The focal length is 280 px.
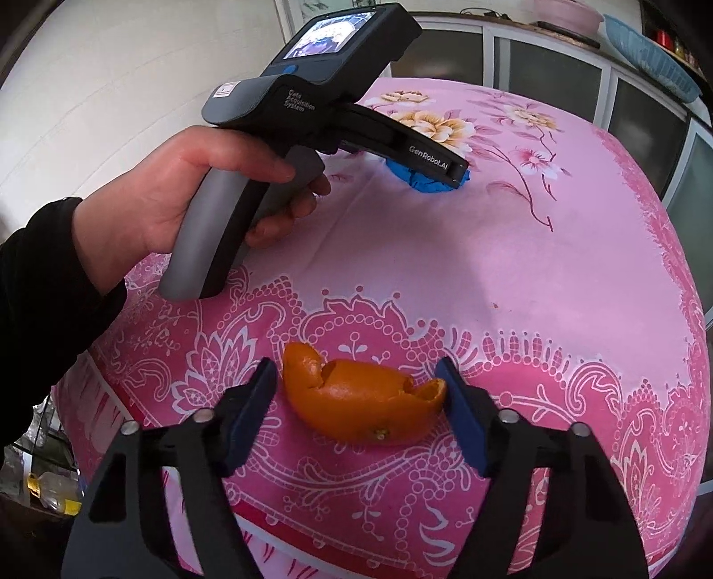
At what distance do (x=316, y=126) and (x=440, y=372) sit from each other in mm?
120

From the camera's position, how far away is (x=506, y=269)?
0.15 m

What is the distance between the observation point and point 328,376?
9.3 centimetres

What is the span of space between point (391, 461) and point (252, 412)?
2.36 inches

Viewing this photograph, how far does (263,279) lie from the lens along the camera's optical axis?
0.534 ft

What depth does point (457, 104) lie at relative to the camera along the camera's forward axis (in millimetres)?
312

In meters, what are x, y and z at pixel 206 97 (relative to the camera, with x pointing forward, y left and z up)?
(0.968, 0.746, 0.958)

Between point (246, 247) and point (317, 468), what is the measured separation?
0.14 m

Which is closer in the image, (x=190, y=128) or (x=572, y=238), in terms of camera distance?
(x=190, y=128)

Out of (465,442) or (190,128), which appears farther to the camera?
(190,128)

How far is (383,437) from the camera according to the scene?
0.286ft

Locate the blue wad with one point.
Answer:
(427,182)

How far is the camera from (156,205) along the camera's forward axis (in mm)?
115

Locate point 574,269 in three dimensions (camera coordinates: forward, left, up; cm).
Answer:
(13.9, -14.4, 1.3)

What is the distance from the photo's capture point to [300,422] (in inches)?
4.38

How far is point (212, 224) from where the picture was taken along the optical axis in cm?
12.6

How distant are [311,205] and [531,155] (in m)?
0.24

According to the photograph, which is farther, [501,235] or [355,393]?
[501,235]
